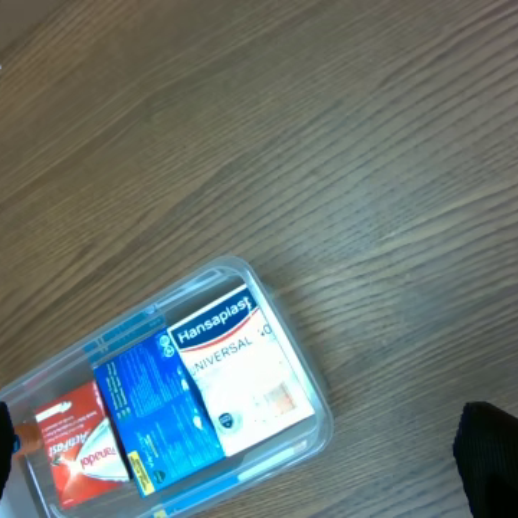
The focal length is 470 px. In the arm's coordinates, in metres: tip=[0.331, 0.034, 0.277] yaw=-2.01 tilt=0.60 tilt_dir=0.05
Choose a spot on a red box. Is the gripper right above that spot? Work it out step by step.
Red box: at (79, 441)
Where the gripper would land: (342, 335)
Gap right in the image ≈ -0.215 m
Gap up in the image ≈ -0.093 m
Image right, in the arm's axes = (cos(yaw), sin(yaw)) = (cos(-2.01), sin(-2.01)) = (-0.425, -0.905)
Image up, in the arm's axes = (-sin(yaw), cos(yaw)) = (0.905, -0.425)
Move = gap right · image right + gap up · image up = -0.215 · (-0.425, -0.905) + (-0.093) · (0.905, -0.425) = (0.007, 0.234) m
Target = tip + move = (0.331, 0.034) + (0.007, 0.234) = (0.338, 0.268) m
Distance to move = √(0.007² + 0.234²) = 0.234 m
Lined up (within 0.02 m)? 0.234 ≥ 0.02, so no
